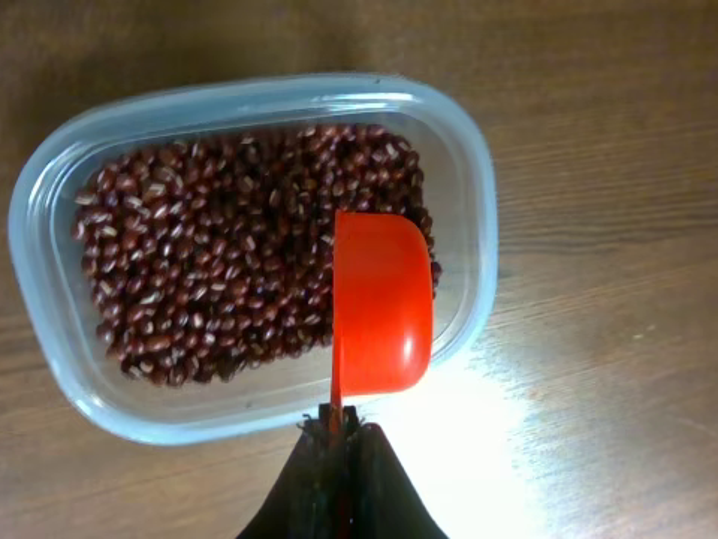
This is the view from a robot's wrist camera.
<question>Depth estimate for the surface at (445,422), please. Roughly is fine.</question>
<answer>About 0.30 m.</answer>
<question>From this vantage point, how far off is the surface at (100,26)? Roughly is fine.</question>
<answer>Its depth is about 0.19 m.</answer>
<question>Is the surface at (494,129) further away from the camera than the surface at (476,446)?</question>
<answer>No.</answer>
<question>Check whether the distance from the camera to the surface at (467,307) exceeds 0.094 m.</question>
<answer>Yes.</answer>
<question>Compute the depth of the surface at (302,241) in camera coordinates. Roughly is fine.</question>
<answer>The camera is 0.19 m from the surface at (302,241).</answer>
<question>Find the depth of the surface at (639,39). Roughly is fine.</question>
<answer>Close to 0.26 m.</answer>
